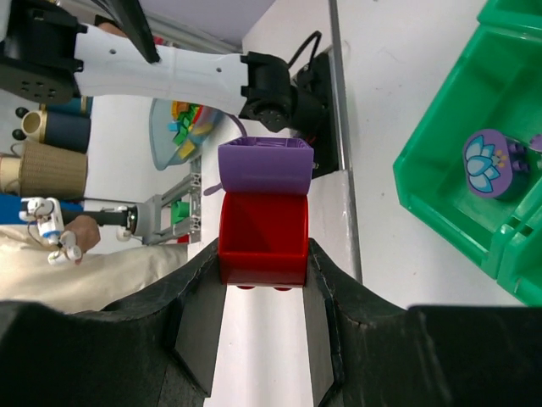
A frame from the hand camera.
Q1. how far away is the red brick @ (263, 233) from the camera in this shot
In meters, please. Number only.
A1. 0.121

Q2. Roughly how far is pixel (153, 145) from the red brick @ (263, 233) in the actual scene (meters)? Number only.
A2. 0.972

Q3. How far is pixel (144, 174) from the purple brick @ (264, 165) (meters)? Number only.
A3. 2.177

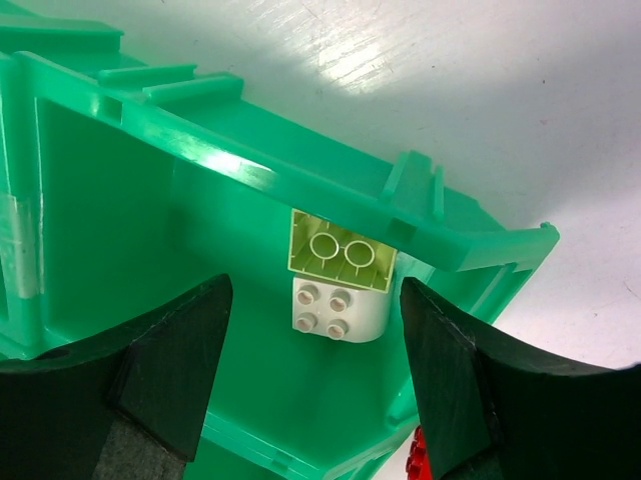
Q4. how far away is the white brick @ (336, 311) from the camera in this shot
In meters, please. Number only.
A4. 0.187

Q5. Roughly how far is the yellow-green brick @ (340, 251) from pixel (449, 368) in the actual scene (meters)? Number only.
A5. 0.093

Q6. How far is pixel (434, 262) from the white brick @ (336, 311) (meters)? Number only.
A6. 0.091

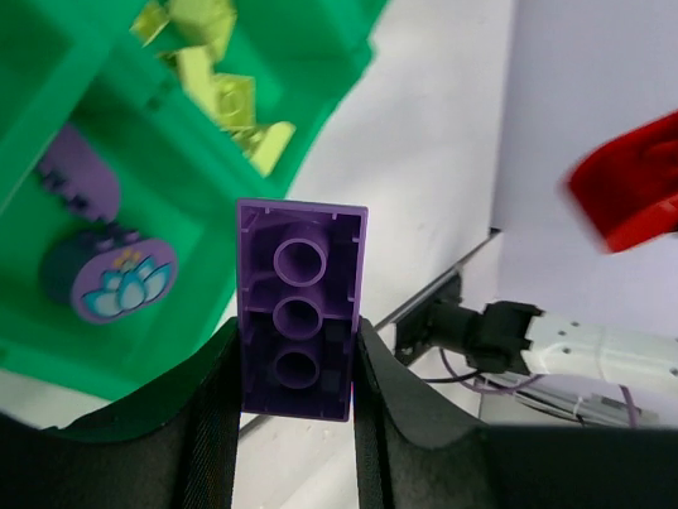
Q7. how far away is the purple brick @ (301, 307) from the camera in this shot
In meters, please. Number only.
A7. 0.133

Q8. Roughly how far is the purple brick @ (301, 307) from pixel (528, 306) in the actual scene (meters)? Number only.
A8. 0.533

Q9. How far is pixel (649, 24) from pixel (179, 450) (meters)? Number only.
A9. 0.820

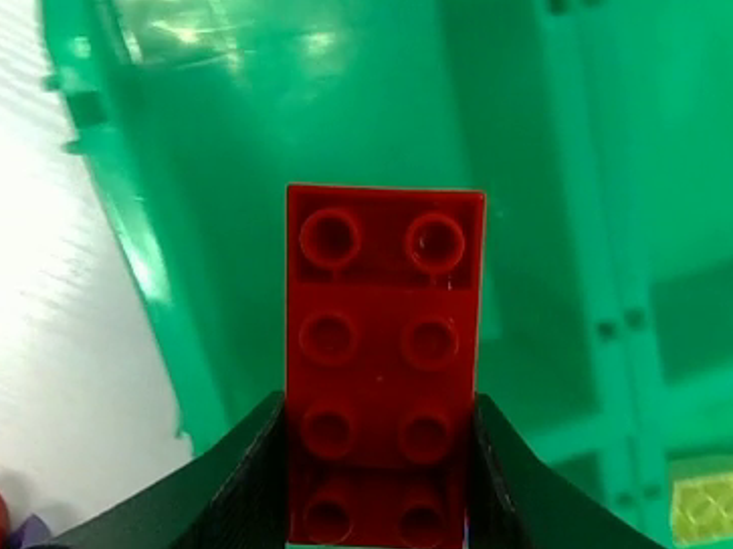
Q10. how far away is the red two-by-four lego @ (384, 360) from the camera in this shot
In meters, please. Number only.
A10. 0.130

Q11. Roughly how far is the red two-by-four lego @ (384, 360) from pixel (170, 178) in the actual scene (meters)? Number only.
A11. 0.149

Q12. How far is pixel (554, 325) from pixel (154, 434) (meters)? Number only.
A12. 0.147

